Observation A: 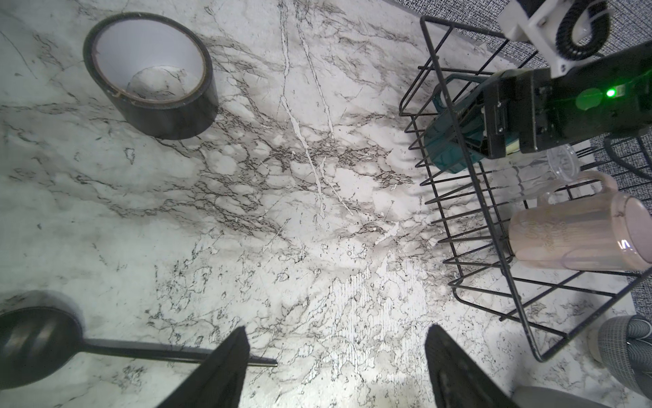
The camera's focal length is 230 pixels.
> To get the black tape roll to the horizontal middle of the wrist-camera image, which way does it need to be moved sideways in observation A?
right
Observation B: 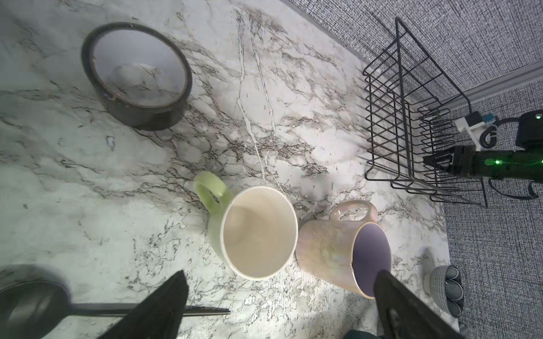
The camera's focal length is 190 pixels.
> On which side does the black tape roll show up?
left
